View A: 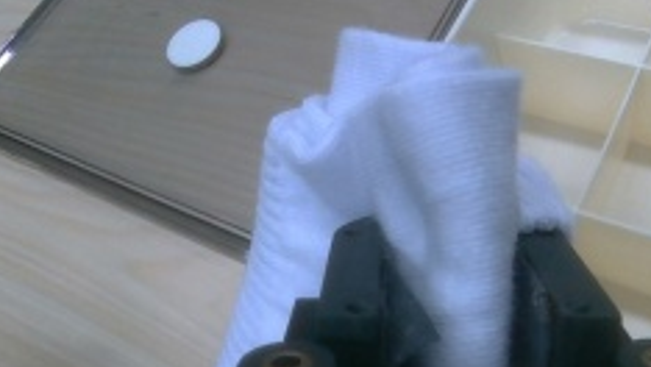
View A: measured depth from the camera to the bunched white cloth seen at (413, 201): 3.5 in.
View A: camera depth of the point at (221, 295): 11.1 in.
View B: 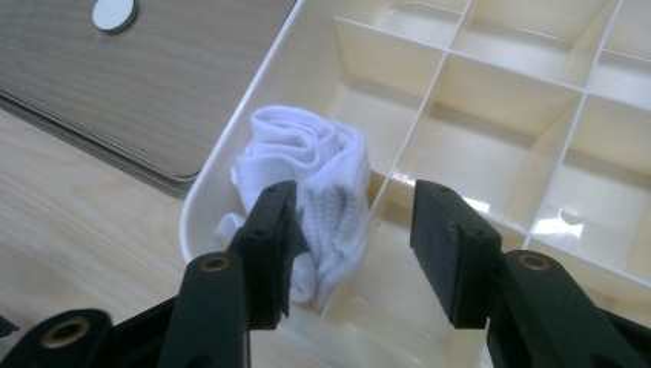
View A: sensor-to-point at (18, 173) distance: 14.6 in.
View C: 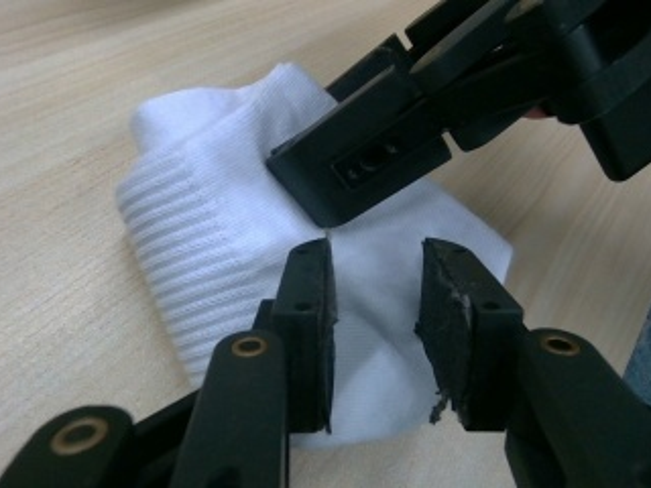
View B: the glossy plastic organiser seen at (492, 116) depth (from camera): 7.1 in.
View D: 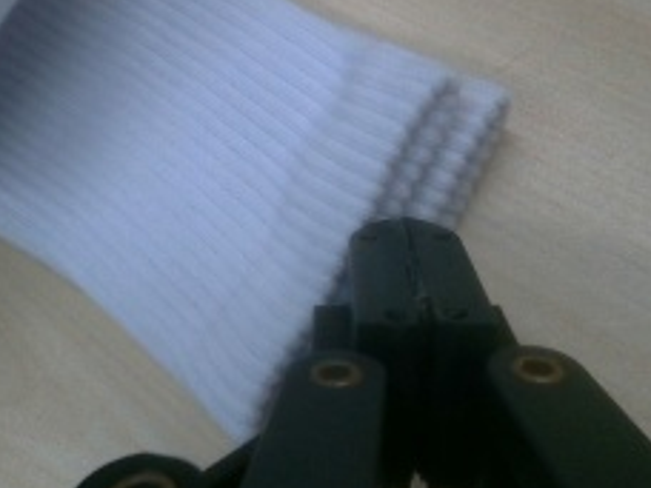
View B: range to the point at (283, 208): 3.4 in.
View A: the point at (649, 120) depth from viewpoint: 9.2 in.
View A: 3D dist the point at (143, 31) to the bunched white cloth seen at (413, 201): 13.6 in.
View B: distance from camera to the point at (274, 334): 7.3 in.
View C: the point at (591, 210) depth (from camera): 8.4 in.
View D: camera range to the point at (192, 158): 4.2 in.
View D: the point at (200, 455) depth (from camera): 4.8 in.
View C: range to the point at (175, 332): 4.2 in.
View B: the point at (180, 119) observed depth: 8.8 in.
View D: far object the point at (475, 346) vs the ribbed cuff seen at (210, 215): The ribbed cuff seen at (210, 215).
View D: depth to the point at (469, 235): 4.6 in.
